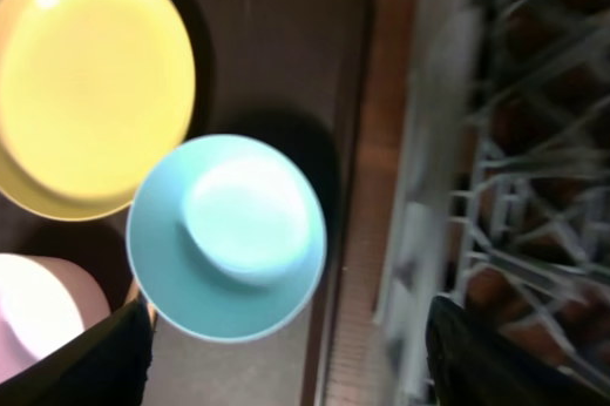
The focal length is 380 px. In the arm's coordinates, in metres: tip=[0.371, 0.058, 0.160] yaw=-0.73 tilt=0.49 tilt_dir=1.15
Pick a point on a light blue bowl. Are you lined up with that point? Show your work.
Light blue bowl: pixel (229, 311)
Going straight down, the gripper lands at: (316, 264)
Error right in the picture ≈ -0.057 m
Error up in the picture ≈ -0.035 m
Picture right, in the arm's axes = (cos(yaw), sin(yaw)) = (cos(-0.73), sin(-0.73)) = (0.745, -0.667)
Picture up, in the arm's axes = (-sin(yaw), cos(yaw)) = (0.667, 0.745)
Move = error right × picture right + error up × picture up = -0.057 × (0.745, -0.667) + (-0.035) × (0.667, 0.745) = (-0.066, 0.012) m
New position = tip + move = (0.371, 0.058) + (-0.066, 0.012) = (0.305, 0.070) m
Distance to move = √((-0.066)² + 0.012²) = 0.067 m
Lined up (within 0.02 m)? 0.067 ≥ 0.02, so no
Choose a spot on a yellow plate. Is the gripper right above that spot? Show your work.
Yellow plate: pixel (78, 65)
Going straight down, the gripper lands at: (316, 264)
Error right in the picture ≈ -0.179 m
Error up in the picture ≈ 0.136 m
Picture right, in the arm's axes = (cos(yaw), sin(yaw)) = (cos(-0.73), sin(-0.73)) = (0.745, -0.667)
Picture up, in the arm's axes = (-sin(yaw), cos(yaw)) = (0.667, 0.745)
Move = error right × picture right + error up × picture up = -0.179 × (0.745, -0.667) + 0.136 × (0.667, 0.745) = (-0.043, 0.221) m
New position = tip + move = (0.371, 0.058) + (-0.043, 0.221) = (0.328, 0.279) m
Distance to move = √((-0.043)² + 0.221²) = 0.225 m
Lined up (within 0.02 m)? 0.225 ≥ 0.02, so no
